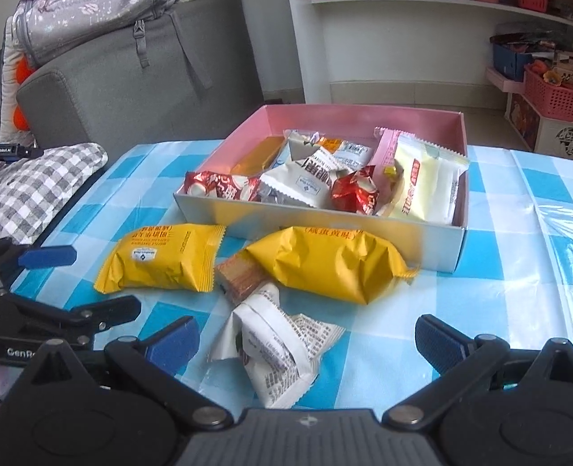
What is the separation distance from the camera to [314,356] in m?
0.183

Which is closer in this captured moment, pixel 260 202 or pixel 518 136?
pixel 260 202

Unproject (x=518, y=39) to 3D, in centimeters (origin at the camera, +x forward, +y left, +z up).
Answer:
(76.1, -75.0, 65.1)

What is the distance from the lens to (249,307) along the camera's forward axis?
0.183m

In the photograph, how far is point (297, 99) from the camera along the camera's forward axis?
1.199 metres

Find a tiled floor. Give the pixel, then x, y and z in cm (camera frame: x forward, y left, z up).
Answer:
(483,127), at (98.5, -68.7, 37.9)

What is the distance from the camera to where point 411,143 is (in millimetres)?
252

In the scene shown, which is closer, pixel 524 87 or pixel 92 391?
pixel 92 391

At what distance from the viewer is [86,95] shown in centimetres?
45.4

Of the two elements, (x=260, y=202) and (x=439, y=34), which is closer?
(x=260, y=202)

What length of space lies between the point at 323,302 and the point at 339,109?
0.806 feet

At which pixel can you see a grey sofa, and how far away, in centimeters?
(139, 70), 56.3 centimeters

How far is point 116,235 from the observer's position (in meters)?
0.343

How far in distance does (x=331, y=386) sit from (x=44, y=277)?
0.339m

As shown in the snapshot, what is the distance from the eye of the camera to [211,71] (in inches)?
32.32

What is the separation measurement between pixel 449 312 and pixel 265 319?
0.125 metres

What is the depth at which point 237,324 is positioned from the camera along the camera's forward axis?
0.179 m

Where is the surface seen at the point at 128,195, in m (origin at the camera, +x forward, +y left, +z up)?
(0.396, 0.204, 0.049)

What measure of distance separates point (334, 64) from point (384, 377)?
47.64 inches

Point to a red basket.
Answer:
[567,99]
